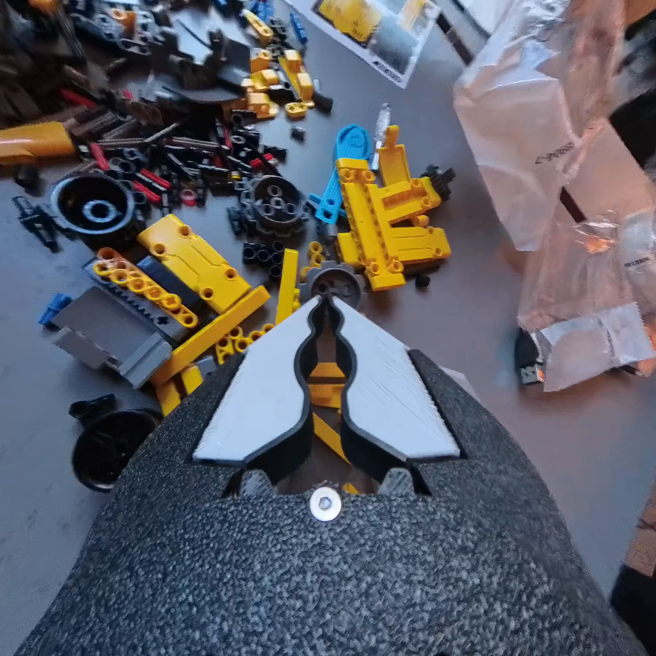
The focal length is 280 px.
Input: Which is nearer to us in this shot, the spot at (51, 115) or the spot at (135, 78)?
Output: the spot at (51, 115)
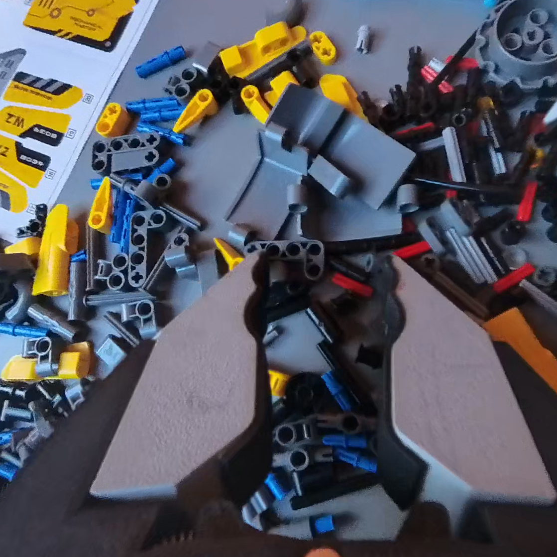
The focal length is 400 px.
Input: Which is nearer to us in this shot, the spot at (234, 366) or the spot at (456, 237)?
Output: the spot at (234, 366)
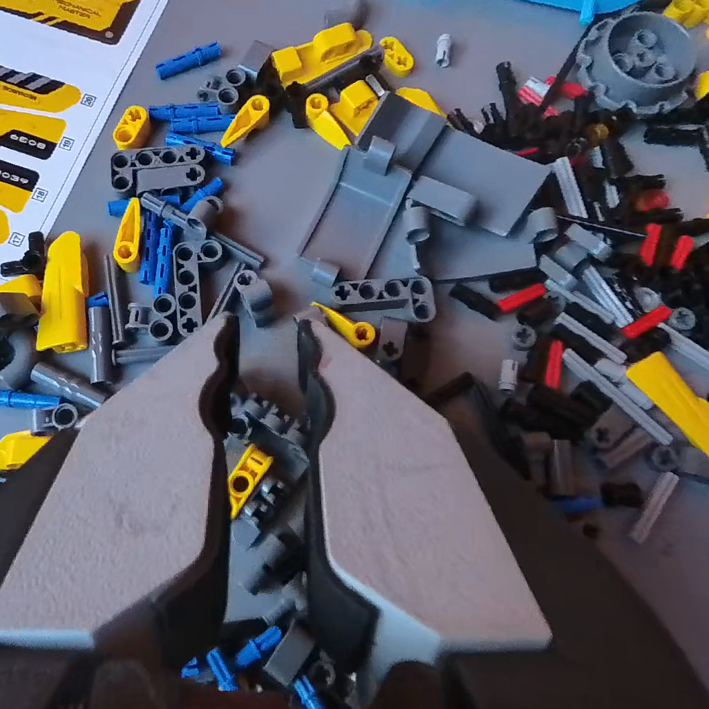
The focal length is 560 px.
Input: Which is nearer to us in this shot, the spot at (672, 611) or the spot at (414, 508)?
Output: the spot at (414, 508)
